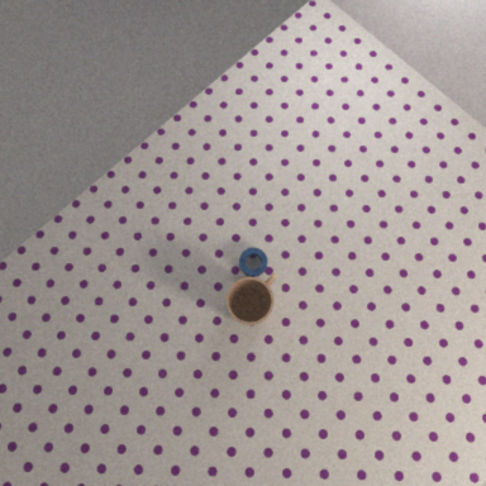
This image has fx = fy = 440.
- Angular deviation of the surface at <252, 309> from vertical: 90°
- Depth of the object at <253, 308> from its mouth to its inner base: 7.6cm
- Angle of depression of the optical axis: 76°
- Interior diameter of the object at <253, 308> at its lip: 7.5cm
